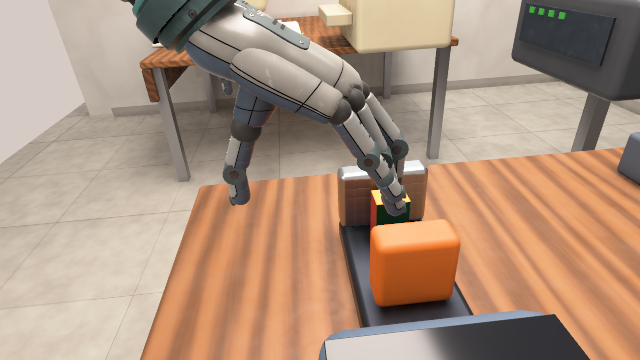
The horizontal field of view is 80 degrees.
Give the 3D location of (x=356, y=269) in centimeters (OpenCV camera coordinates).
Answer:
(5.2, 12.7, 54.6)

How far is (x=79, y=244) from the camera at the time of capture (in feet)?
6.19

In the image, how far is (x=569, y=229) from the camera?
25.35 inches

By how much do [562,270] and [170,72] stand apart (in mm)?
2317

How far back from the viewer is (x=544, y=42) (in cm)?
142.6

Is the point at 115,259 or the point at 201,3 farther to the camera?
the point at 115,259

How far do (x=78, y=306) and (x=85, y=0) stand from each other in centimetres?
256.8

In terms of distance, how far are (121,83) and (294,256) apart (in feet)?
10.98

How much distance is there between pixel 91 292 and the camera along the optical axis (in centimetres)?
160.0

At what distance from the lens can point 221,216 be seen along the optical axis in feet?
2.40

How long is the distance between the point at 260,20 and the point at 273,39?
1.4 cm

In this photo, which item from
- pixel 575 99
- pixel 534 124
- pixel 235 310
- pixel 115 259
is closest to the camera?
pixel 235 310

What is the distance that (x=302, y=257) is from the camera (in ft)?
2.03

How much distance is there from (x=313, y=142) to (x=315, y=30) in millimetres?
758

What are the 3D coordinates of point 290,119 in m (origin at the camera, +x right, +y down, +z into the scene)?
(-0.247, -0.506, 3.209)

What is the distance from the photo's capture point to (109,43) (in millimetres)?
3179

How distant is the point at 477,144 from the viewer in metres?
2.62

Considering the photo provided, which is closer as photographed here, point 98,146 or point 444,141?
point 444,141

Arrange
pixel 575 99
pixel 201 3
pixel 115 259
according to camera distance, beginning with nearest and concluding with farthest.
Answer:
1. pixel 201 3
2. pixel 115 259
3. pixel 575 99

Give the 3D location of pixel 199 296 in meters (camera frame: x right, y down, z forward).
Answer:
(-0.175, 0.169, 0.557)

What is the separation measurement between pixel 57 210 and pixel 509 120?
3.10 meters

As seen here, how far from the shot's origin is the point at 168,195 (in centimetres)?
224.6

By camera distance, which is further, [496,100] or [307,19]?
[496,100]
